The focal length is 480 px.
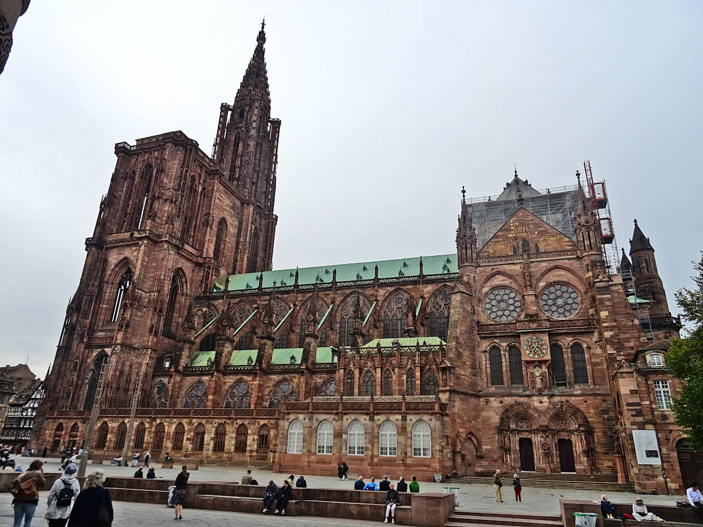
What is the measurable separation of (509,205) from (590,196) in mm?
13996

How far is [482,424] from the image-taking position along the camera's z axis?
35.5 meters

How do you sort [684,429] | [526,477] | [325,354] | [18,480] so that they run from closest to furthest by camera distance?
[18,480] → [684,429] → [526,477] → [325,354]

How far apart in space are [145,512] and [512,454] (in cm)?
2725

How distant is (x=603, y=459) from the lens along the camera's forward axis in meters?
32.2

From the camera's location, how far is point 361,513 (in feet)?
49.9

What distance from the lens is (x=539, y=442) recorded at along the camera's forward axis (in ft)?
111

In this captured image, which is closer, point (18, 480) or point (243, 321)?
point (18, 480)

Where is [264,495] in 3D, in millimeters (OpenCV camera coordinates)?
(-2977, 7955, 16250)

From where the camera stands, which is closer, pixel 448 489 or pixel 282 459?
pixel 448 489

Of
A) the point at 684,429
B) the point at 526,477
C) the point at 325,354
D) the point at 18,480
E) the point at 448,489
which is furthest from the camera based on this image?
the point at 325,354

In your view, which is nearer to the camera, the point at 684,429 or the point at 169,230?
the point at 684,429

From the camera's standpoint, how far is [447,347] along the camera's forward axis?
122 ft

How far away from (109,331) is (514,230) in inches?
1707

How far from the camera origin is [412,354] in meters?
38.3

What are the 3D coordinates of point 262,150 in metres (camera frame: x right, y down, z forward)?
(-14.86, -18.89, 79.12)

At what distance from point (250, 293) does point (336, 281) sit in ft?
36.4

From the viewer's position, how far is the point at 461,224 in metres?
42.5

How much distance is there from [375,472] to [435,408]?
5.86 meters

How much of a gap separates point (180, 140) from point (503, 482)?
5362 cm

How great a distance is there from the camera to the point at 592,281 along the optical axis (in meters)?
37.1

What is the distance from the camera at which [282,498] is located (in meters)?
15.5

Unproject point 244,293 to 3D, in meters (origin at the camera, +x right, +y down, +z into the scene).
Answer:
(-12.96, 3.70, 57.62)
